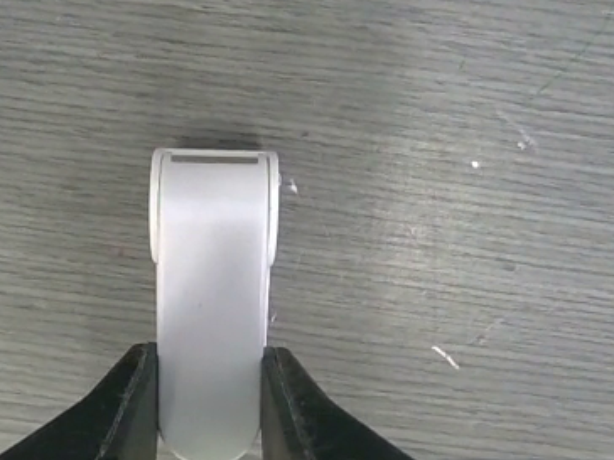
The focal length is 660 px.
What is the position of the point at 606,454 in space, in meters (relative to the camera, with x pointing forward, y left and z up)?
(0.193, -0.083, -0.063)

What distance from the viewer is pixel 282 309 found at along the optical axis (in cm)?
17.2

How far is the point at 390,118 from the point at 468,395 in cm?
7.7

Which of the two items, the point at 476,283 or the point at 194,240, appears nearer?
the point at 194,240

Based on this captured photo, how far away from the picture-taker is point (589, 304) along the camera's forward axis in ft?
0.60

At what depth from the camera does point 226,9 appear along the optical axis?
15.5 cm

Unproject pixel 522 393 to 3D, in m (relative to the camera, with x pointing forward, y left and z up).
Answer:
(0.185, -0.058, -0.045)

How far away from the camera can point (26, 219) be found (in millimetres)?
158

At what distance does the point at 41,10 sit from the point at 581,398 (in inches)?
6.72

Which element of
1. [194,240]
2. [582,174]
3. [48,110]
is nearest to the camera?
[194,240]

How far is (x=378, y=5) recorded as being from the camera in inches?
6.29

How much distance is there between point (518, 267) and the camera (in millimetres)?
177

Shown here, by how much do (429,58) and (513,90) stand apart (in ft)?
0.07

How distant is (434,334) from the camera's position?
17.8 centimetres

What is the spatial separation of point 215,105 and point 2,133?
2.04 inches

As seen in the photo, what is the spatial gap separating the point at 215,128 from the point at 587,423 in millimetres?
130

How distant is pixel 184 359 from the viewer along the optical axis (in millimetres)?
132

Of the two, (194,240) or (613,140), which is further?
(613,140)

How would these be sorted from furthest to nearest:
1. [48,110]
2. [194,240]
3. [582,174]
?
[582,174] → [48,110] → [194,240]

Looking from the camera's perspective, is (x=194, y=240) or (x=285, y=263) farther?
(x=285, y=263)

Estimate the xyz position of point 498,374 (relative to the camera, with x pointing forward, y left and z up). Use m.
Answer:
(0.183, -0.051, -0.039)

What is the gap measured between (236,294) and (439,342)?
2.74 inches

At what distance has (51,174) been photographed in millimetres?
157
